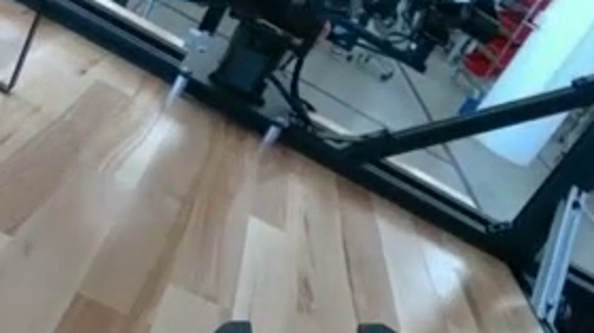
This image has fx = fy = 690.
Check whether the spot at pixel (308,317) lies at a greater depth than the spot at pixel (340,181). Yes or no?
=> No.
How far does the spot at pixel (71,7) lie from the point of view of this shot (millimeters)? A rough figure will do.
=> Approx. 708 mm.
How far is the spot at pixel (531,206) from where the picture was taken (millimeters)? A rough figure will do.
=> Approx. 789 mm.
